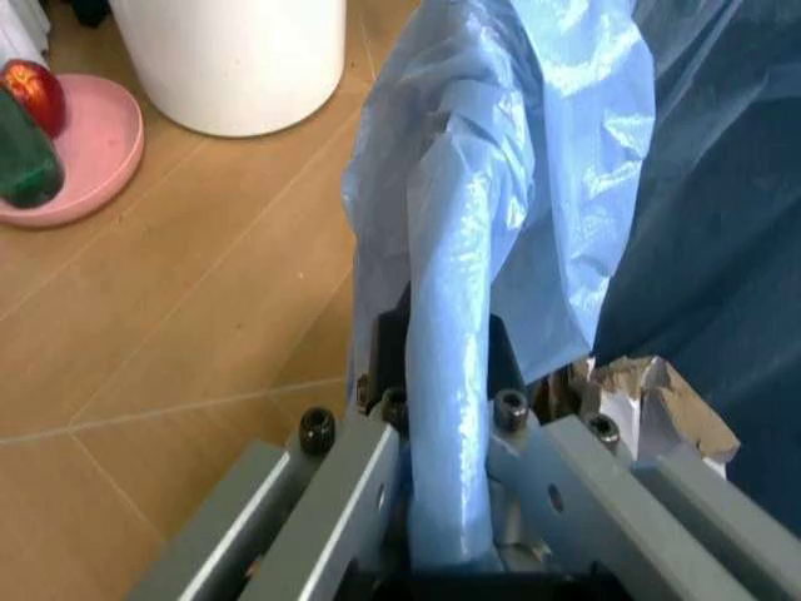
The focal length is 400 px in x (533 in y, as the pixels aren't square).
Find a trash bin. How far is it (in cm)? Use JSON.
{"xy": [245, 68], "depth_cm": 54.4}
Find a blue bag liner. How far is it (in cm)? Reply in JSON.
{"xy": [491, 180], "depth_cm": 9.7}
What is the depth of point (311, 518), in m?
0.070
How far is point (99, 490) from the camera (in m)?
0.392
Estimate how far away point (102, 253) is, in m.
0.504
